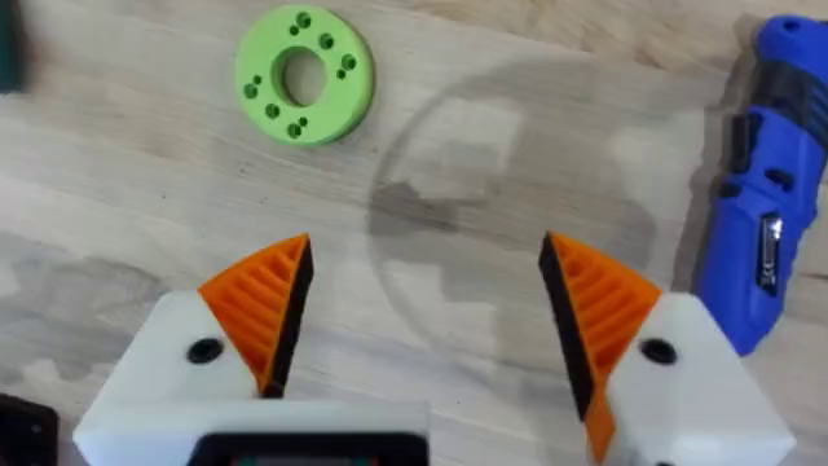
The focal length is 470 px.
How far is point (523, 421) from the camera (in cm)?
36.3
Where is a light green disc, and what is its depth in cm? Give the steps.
Position in the image: (300, 26)
Endpoints: (236, 75), (373, 75)
Apparent span = 373 - 236 = 137 px
Actual span ≈ 9.1 cm
Distance = focal length × actual span / apparent span = 470 × 9.1 / 137 = 31.2 cm
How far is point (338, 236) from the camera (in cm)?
34.8
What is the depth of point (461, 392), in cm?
36.4
